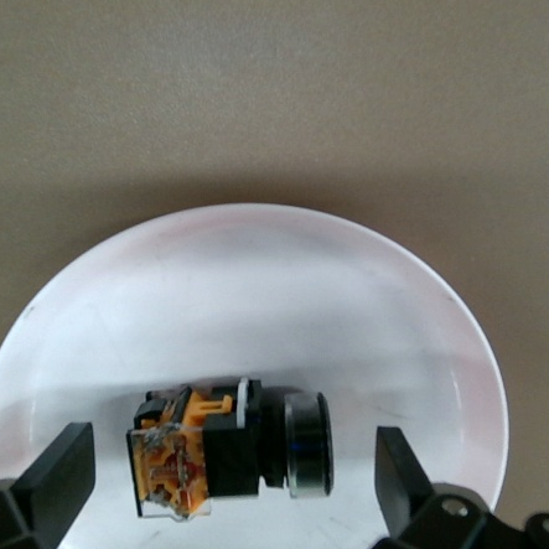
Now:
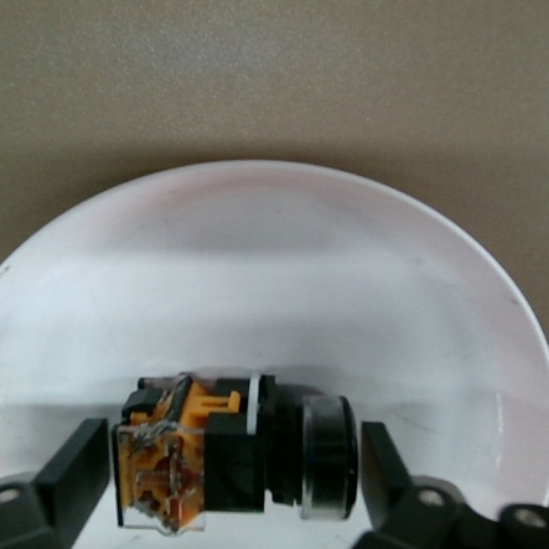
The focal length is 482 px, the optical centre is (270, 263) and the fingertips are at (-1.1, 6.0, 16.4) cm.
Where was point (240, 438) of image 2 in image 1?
[232, 432]
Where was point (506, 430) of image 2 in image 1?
[464, 410]
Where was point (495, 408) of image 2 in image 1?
[453, 393]
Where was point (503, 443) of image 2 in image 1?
[464, 421]
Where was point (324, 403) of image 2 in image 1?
[302, 399]
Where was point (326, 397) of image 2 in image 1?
[304, 394]
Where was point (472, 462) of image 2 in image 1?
[441, 441]
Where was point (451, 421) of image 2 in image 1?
[417, 407]
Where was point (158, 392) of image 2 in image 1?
[163, 401]
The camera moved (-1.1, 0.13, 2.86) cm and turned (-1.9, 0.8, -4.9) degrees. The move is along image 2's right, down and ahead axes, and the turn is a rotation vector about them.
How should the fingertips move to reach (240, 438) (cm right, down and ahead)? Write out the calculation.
Match in image 1: (232, 432)
Lens distortion: small
Corrected for the turn = (232, 432) rotated by (1.9, -0.8, 4.9) degrees = (212, 410)
Shift in x = 212 − 240 = -28 px
Pixels from centre = 212 − 270 = -58 px
Depth = (focal length × move right − pixels from centre × move ahead) ÷ shift = (482 × (-1.1) − (-58) × 2.86) ÷ (-28) = (-530.2 − (-165.88)) ÷ (-28) = -364.32 ÷ (-28) = 13.0 cm
Right of the camera = (x − centre x) × depth ÷ focal length = (240 − 270) × 13.0 ÷ 482 = -0.8 cm
Down from the camera = (y − centre y) × depth ÷ focal length = (438 − 263) × 13.0 ÷ 482 = 4.7 cm
Offset = (right, down, depth) − fingertips = (-0.8, 4.7, 13.0) − (-1.1, 6.0, 16.4) = (0.3, -1.3, -3.4) cm
Is that point where the fingertips would close? maybe
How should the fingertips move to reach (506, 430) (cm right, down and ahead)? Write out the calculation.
Match in image 1: (464, 410)
Lens distortion: small
Corrected for the turn = (464, 410) rotated by (1.9, -0.8, 4.9) degrees = (442, 407)
Shift in x = 442 − 506 = -64 px
Pixels from centre = 442 − 270 = 172 px
Depth = (focal length × move right − pixels from centre × move ahead) ÷ shift = (482 × (-1.1) − 172 × 2.86) ÷ (-64) = (-530.2 − 491.92) ÷ (-64) = -1022.12 ÷ (-64) = 16.0 cm
Right of the camera = (x − centre x) × depth ÷ focal length = (506 − 270) × 16.0 ÷ 482 = 7.8 cm
Down from the camera = (y − centre y) × depth ÷ focal length = (430 − 263) × 16.0 ÷ 482 = 5.5 cm
Offset = (right, down, depth) − fingertips = (7.8, 5.5, 16.0) − (-1.1, 6.0, 16.4) = (8.9, -0.5, -0.4) cm
Is that point where the fingertips would close? no
